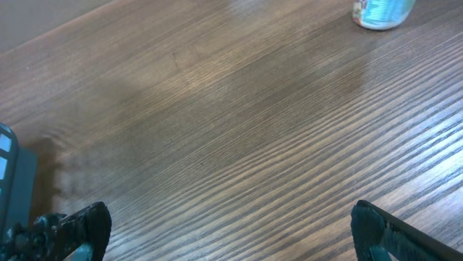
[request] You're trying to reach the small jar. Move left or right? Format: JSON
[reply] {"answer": "right"}
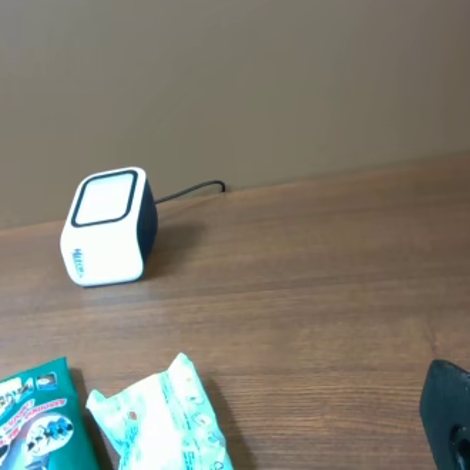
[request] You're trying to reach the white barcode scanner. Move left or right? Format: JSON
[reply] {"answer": "left"}
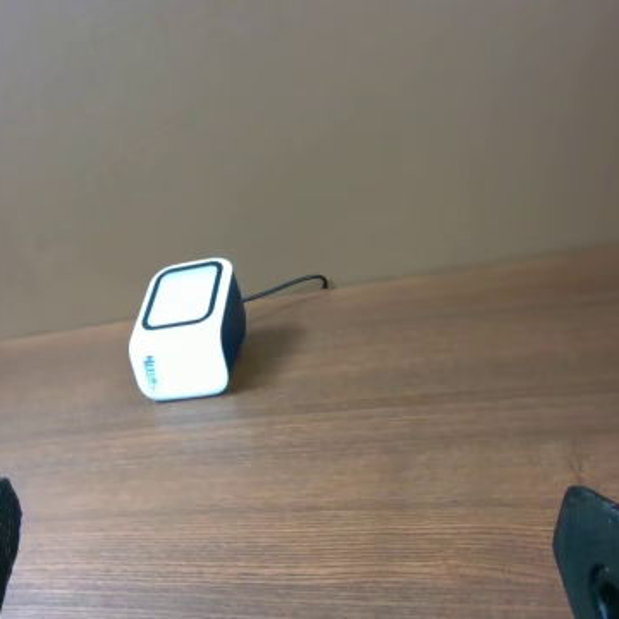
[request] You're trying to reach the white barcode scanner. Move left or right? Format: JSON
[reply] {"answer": "left"}
